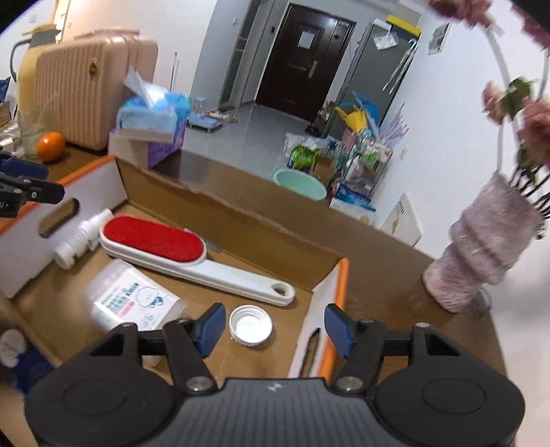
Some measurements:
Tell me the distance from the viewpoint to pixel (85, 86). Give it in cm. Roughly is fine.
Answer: roughly 29 centimeters
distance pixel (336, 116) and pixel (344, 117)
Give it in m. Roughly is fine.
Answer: roughly 0.26 meters
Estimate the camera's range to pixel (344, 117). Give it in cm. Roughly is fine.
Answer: roughly 227 centimeters
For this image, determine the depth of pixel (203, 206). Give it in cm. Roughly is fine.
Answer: roughly 29 centimeters
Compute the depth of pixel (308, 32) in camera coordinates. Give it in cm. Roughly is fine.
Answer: roughly 307 centimeters
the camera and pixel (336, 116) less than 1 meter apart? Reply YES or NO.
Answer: NO
